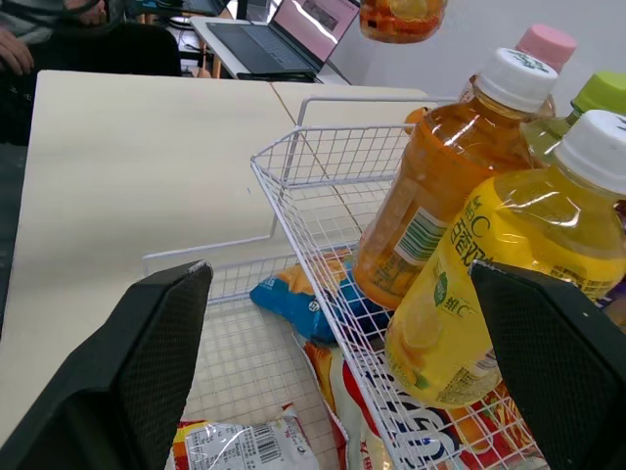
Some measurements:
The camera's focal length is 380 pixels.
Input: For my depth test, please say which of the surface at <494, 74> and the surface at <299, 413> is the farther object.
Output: surface at <299, 413>
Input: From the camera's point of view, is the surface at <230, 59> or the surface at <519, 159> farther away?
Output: surface at <230, 59>
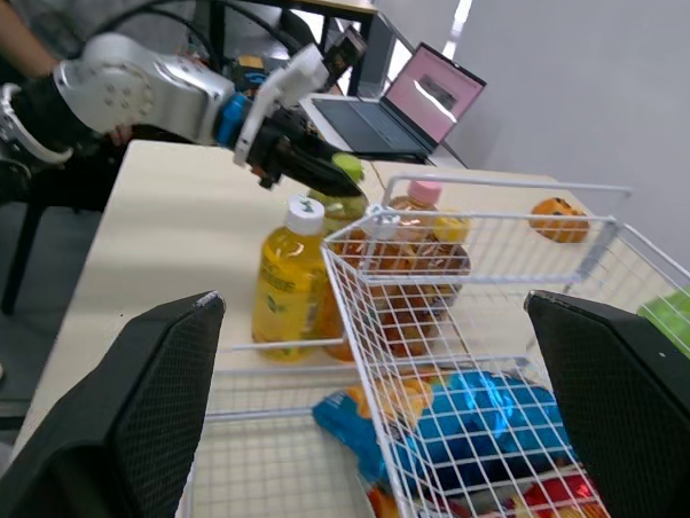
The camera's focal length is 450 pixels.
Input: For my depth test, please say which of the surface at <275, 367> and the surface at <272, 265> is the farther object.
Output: surface at <275, 367>
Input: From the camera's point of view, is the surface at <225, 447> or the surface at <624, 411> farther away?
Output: surface at <225, 447>
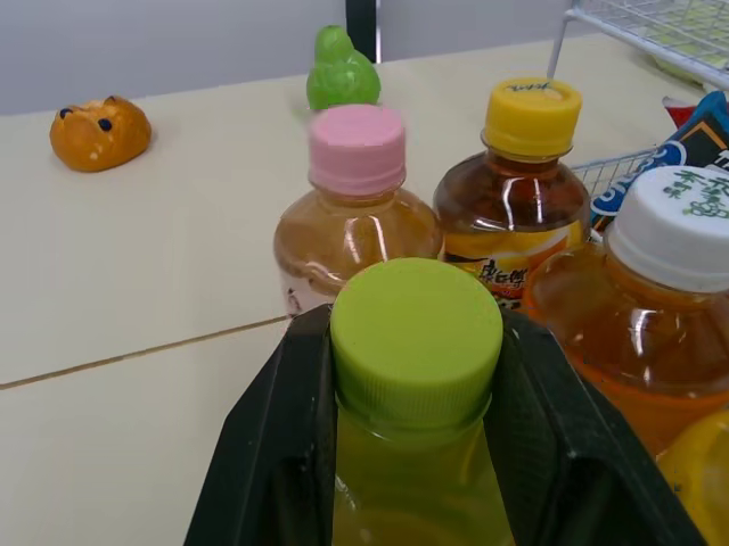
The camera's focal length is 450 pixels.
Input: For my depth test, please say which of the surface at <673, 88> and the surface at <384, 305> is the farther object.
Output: surface at <673, 88>
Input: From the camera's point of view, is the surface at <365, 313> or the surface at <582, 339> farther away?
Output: surface at <582, 339>
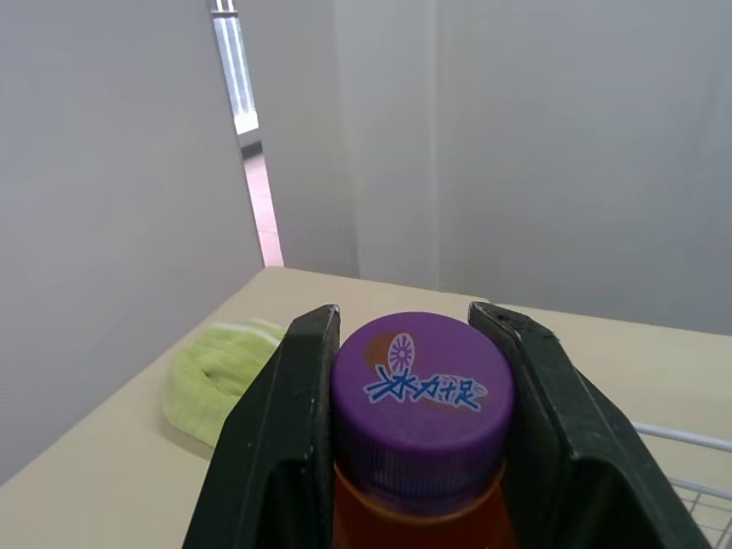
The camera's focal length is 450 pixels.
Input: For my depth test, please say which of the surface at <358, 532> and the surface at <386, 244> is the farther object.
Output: surface at <386, 244>
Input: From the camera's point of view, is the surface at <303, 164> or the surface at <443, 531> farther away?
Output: surface at <303, 164>
